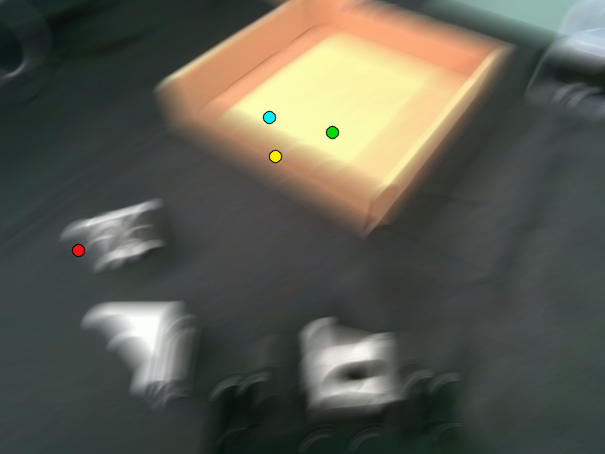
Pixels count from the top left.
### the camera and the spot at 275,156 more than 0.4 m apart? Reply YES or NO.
NO

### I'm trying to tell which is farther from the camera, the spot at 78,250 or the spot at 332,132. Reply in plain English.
The spot at 332,132 lies farther out.

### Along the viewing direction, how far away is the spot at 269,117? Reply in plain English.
I'd estimate 0.324 m.

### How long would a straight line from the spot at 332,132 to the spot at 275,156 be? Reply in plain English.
That's roughly 0.069 m.

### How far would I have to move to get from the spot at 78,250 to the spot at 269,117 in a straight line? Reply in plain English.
My estimate is 0.182 m.

